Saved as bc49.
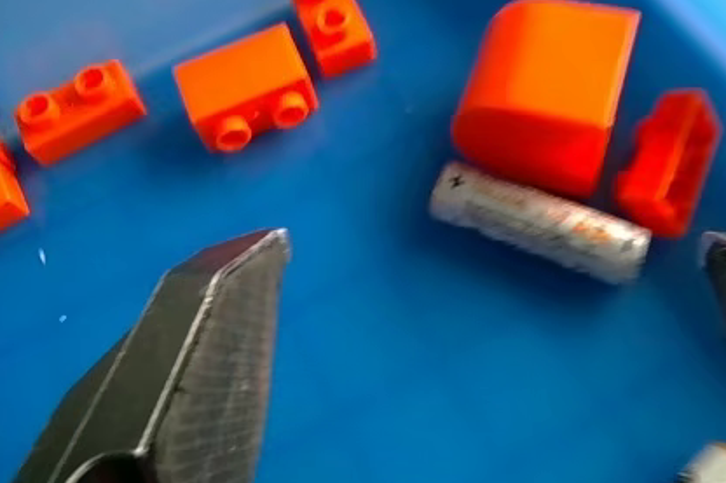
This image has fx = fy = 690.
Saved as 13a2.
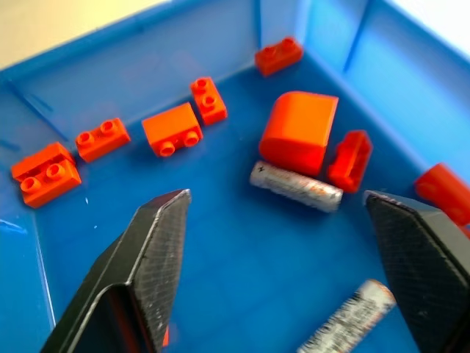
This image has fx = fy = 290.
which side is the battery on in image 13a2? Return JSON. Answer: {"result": "right"}
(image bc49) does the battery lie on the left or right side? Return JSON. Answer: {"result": "right"}
